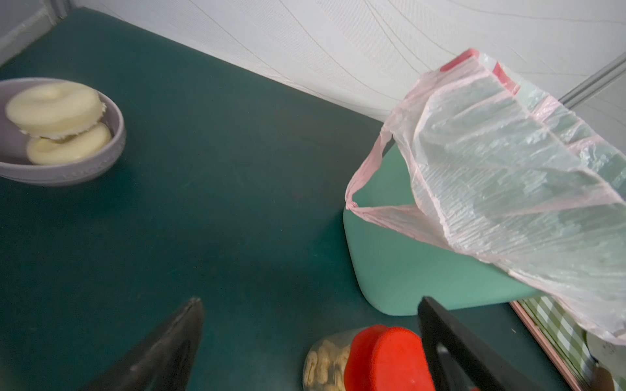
Input: Assuming the fingertips can cover 40 centimetres in a straight line, is the mint-green bin at pixel (403, 269) close enough for them to reach?
Output: yes
Input: would moving the lid at pixel (388, 365) left put more distance between it and the gripper?
Output: no
Input: To be placed on the lid at pixel (388, 365), does the mint-green bin at pixel (403, 269) have to go down or up in the frame?
Output: down
Input: Does sliding the lid at pixel (388, 365) across to the mint-green bin at pixel (403, 269) bring it closer to the camera or take it farther from the camera?
Output: farther
